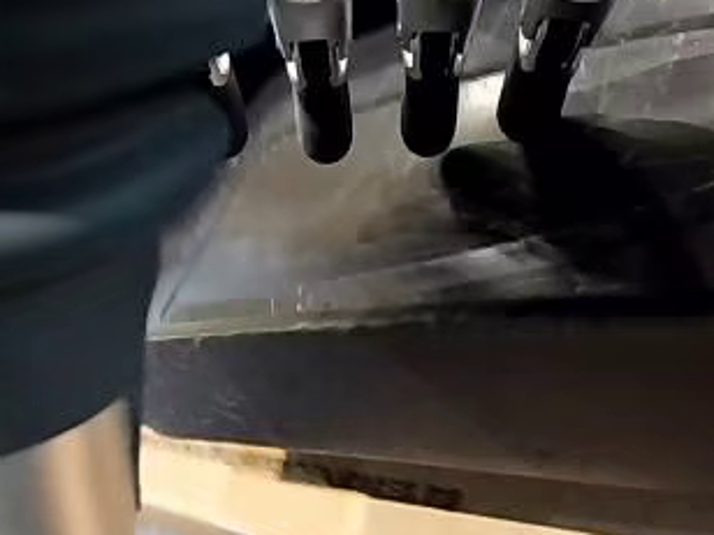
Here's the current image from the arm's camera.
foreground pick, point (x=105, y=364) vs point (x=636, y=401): point (x=105, y=364)
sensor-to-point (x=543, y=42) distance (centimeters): 12.1
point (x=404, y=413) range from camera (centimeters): 14.0
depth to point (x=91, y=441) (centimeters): 7.3
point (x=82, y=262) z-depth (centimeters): 6.2
